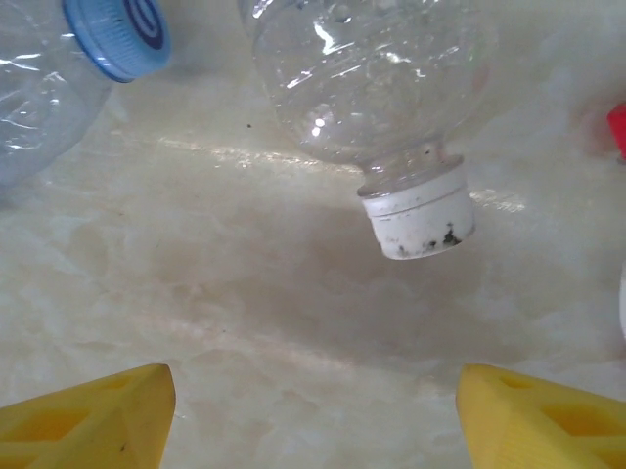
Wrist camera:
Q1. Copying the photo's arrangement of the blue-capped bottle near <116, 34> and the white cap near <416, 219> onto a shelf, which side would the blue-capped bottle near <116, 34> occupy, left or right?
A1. Left.

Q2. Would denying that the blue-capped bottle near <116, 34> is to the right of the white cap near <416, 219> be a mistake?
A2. No.

